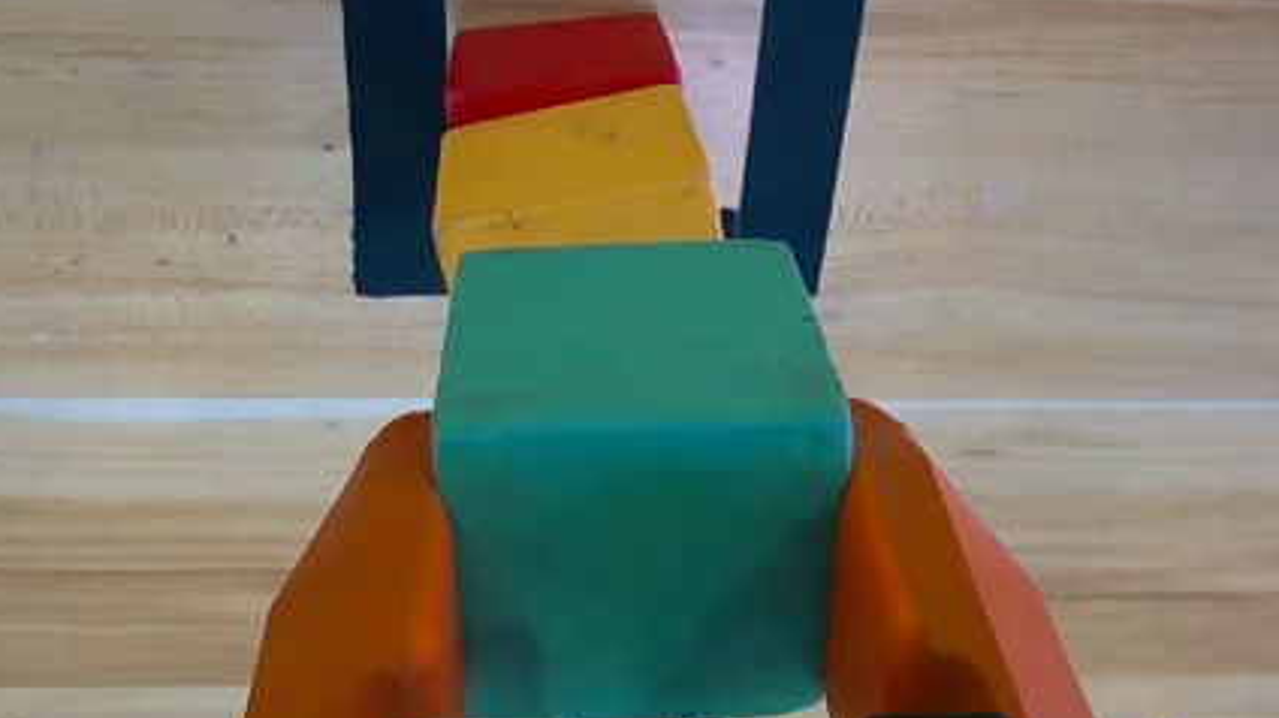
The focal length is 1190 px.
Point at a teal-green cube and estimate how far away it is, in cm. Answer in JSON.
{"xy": [637, 405], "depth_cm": 11.6}
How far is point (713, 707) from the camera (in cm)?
13.3
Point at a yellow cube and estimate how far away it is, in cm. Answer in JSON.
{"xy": [604, 170], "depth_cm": 17.1}
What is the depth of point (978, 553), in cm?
10.7
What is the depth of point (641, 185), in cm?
16.6
